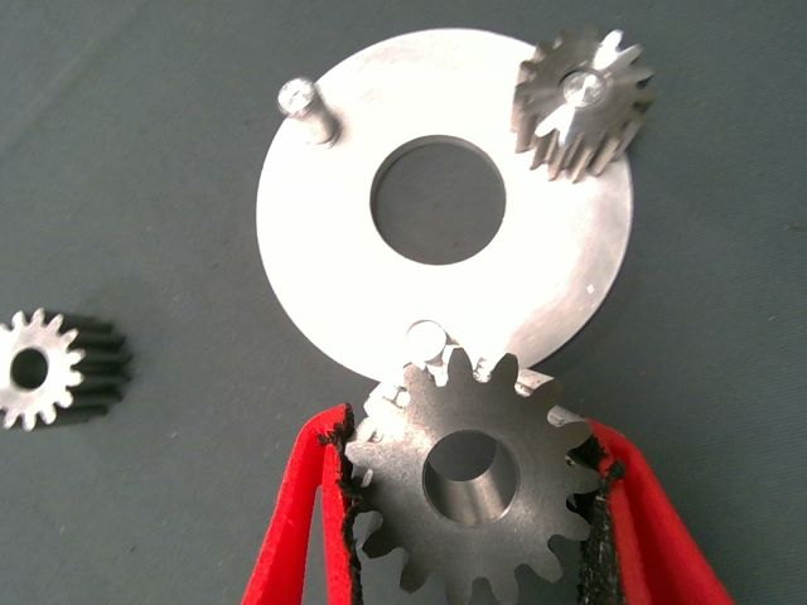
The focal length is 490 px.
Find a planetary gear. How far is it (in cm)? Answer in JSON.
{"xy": [483, 523], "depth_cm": 7.6}
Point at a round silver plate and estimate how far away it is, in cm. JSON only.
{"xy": [438, 85], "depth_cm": 17.6}
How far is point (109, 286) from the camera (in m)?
0.190
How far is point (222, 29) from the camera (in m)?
0.200
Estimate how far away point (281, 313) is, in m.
0.180
